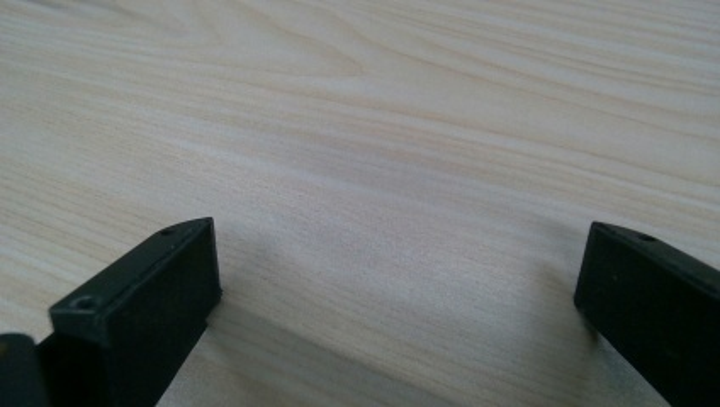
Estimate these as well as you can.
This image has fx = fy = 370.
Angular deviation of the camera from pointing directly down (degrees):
26
